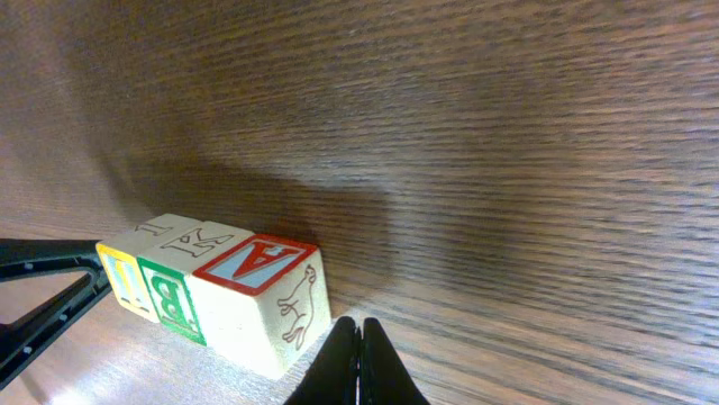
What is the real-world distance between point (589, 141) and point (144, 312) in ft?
0.497

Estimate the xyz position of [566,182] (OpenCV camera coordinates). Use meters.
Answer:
(0.043, -0.004, 0.075)

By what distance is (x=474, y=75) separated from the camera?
0.252 ft

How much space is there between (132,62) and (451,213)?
0.131 metres

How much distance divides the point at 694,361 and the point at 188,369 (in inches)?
9.29

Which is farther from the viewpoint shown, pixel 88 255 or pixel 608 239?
pixel 88 255

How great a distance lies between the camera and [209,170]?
0.447 feet

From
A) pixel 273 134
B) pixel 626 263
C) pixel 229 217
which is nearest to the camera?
pixel 626 263

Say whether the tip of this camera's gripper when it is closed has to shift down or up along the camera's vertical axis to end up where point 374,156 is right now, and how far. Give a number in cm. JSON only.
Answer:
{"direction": "up", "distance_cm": 4.7}

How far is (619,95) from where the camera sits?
65 mm

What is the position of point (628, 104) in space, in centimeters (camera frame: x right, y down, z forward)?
(4.9, -1.7, 6.5)

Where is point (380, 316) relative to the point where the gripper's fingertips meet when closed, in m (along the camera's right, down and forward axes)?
(0.008, 0.002, 0.022)

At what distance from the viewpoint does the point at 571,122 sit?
0.231ft

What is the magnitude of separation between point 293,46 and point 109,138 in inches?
4.76

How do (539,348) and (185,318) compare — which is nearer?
(539,348)

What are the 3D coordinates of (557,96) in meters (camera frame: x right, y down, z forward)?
(0.039, -0.020, 0.070)

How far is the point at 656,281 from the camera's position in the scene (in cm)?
7.3

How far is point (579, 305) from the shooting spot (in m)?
0.082

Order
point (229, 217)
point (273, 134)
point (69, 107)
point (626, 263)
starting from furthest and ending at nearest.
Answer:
1. point (69, 107)
2. point (229, 217)
3. point (273, 134)
4. point (626, 263)

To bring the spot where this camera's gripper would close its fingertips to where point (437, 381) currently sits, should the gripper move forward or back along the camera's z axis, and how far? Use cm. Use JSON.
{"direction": "forward", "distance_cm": 2.0}

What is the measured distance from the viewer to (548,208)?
7.8 cm

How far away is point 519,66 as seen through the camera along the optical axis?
72mm

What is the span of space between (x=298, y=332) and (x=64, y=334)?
14.84 inches

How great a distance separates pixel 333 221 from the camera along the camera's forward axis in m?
0.113

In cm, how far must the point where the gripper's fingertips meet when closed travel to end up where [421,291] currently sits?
2.3

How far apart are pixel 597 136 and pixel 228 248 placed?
109mm

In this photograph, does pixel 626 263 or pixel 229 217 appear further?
pixel 229 217
